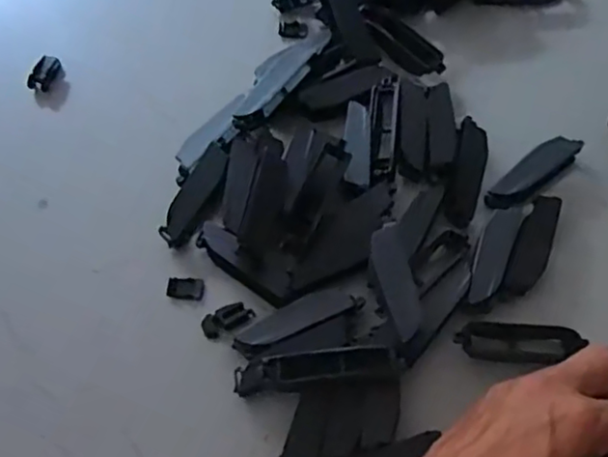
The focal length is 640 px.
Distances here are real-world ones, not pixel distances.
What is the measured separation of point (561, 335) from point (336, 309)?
12.7 cm

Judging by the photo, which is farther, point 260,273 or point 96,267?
point 96,267

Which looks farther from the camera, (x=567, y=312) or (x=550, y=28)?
(x=550, y=28)

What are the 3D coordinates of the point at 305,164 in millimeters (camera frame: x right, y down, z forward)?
(1, -38, 389)

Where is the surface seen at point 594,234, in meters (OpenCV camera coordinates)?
(0.179, 0.004, 0.397)

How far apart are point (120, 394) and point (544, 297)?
254 mm

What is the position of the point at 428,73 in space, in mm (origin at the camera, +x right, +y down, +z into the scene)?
(85, -105, 442)

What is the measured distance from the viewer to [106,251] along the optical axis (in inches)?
18.76

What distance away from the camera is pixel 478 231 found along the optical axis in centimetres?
38.7

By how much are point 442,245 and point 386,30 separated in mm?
163

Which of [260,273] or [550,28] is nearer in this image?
[260,273]

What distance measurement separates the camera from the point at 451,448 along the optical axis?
0.29 m

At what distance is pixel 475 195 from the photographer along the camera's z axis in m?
0.40

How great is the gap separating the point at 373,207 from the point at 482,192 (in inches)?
2.72

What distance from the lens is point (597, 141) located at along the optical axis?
0.42m

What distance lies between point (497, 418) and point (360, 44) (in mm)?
263

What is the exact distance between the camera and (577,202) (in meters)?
0.41

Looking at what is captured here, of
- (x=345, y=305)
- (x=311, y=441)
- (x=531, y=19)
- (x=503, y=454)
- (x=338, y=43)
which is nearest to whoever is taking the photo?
(x=503, y=454)

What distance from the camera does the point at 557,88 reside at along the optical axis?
0.45m

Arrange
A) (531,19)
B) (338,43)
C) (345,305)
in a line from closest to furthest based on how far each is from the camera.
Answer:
(345,305) → (338,43) → (531,19)

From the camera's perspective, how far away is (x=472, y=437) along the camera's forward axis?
0.29 m

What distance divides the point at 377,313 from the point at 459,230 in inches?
2.90

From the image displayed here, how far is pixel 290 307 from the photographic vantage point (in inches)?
14.16
